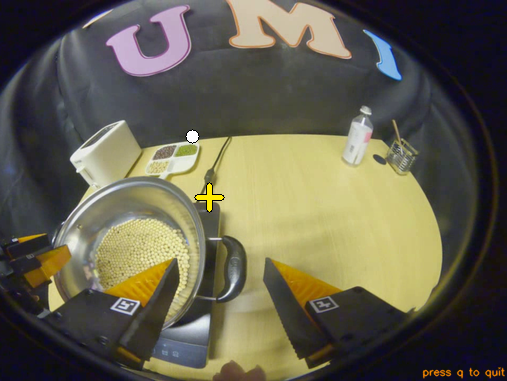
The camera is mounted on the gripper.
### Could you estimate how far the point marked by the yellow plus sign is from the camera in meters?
approximately 0.366 m

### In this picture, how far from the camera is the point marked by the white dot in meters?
approximately 0.543 m

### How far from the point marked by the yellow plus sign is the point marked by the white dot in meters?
approximately 0.316 m

